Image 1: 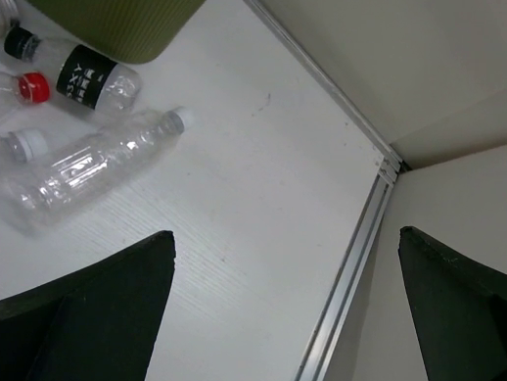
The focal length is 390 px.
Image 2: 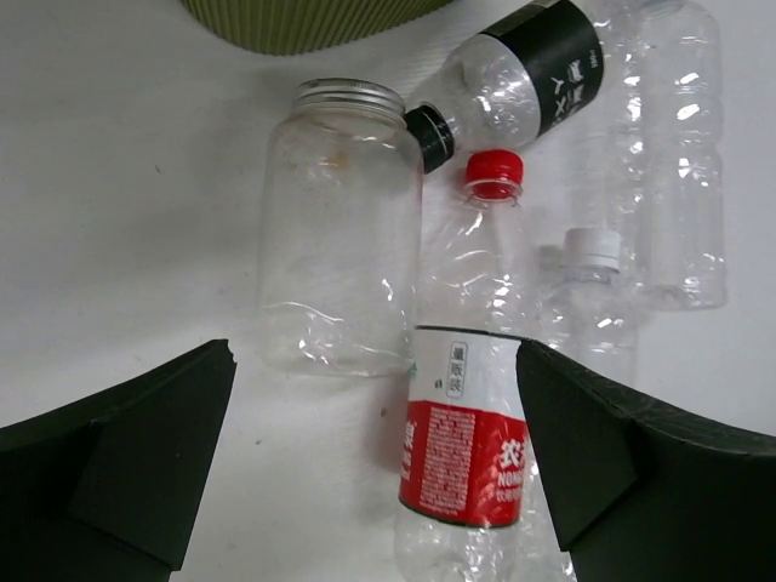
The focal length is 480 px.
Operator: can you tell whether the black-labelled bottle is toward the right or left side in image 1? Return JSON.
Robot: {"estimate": "left"}
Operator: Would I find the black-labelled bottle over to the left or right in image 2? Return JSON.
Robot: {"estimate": "right"}
